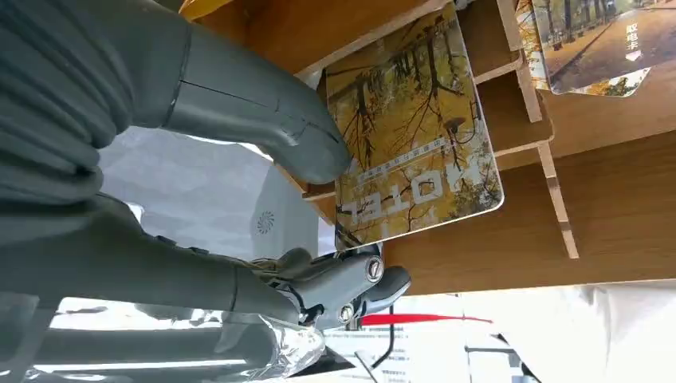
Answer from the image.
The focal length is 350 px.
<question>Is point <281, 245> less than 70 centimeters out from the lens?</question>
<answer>nope</answer>
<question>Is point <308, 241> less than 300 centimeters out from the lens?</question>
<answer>yep</answer>
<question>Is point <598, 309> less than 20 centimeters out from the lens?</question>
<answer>nope</answer>
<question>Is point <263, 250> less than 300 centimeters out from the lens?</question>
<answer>yep</answer>
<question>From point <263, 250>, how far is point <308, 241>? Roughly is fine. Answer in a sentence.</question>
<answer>The distance from point <263, 250> to point <308, 241> is 19 centimeters.</answer>
